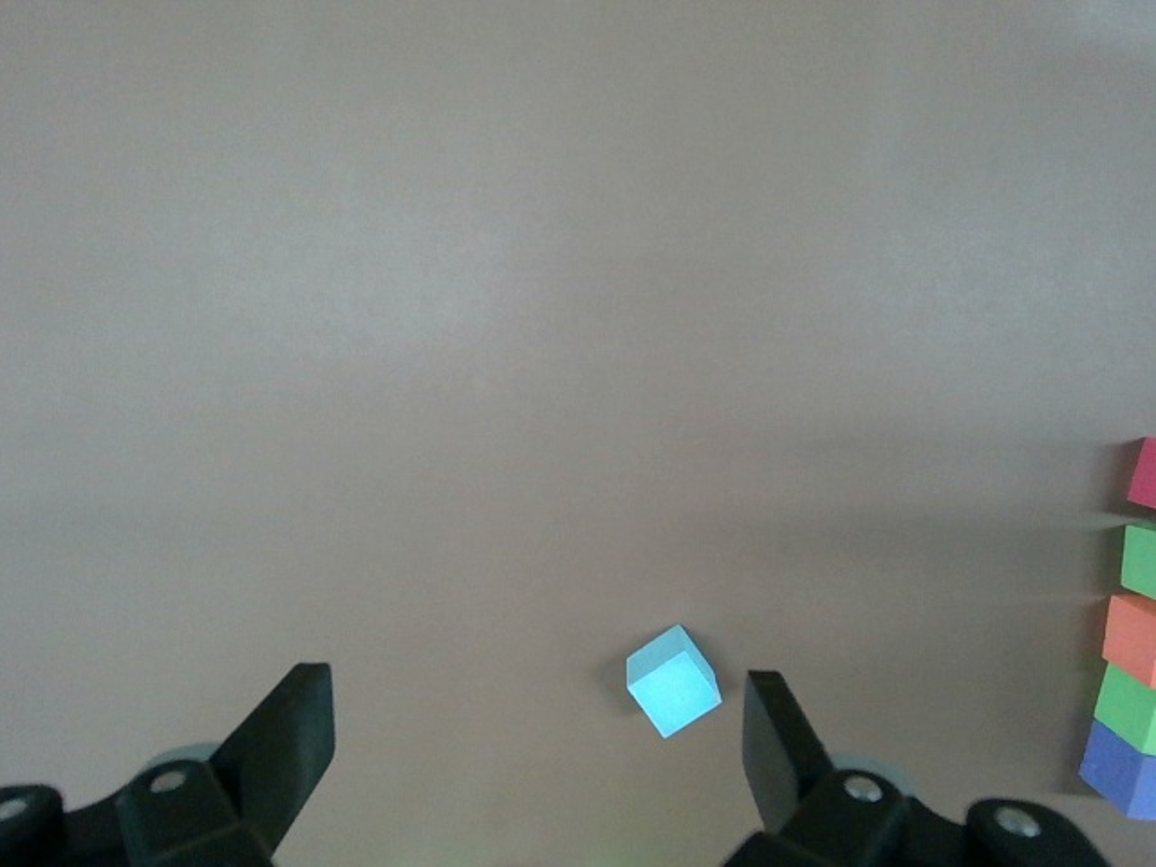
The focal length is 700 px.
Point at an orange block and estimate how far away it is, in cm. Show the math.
Position in the image: (1129, 640)
Opposite edges: (1129, 595), (1129, 672)
Apparent size = 672 − 595 = 77 px
Real size ≈ 6.9 cm
Depth = focal length × real size / apparent size = 700 × 6.9 / 77 = 62.7 cm
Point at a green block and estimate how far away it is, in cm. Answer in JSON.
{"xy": [1126, 705], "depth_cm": 62.3}
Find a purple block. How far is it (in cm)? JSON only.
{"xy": [1113, 768], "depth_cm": 63.0}
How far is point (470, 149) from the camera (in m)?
0.607
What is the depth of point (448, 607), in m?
0.667
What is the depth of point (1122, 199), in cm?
59.1
